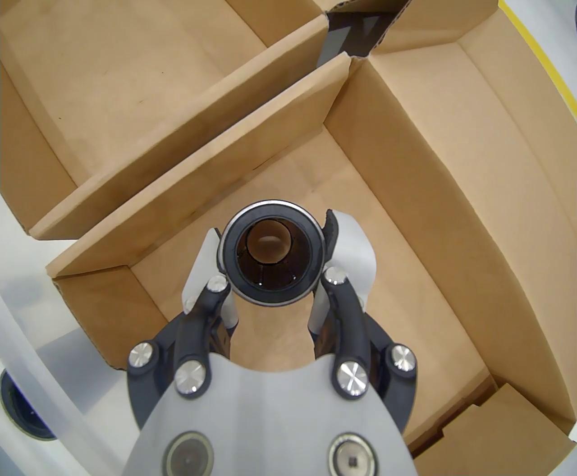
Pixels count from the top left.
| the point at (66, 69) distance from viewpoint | 6.9in |
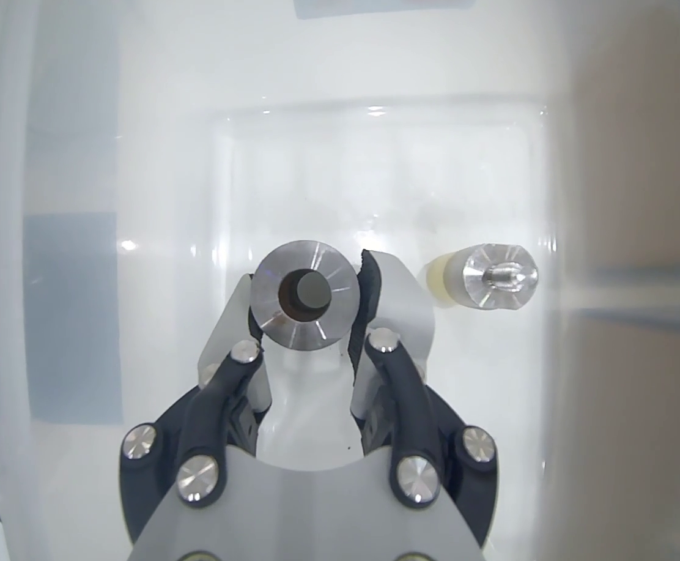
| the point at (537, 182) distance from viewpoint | 5.7in |
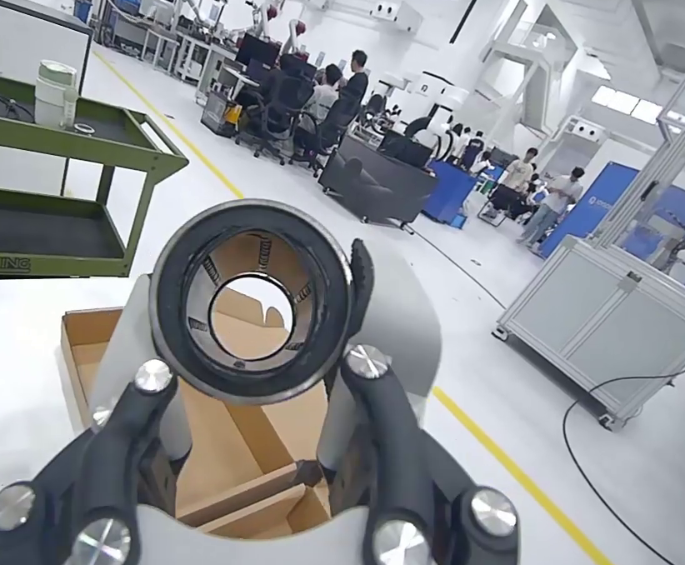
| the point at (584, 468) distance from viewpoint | 85.6in |
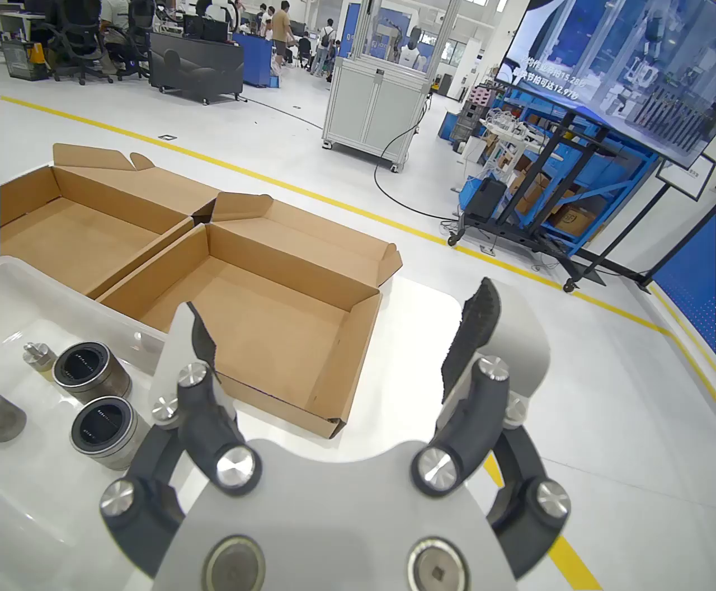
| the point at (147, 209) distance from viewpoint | 18.6in |
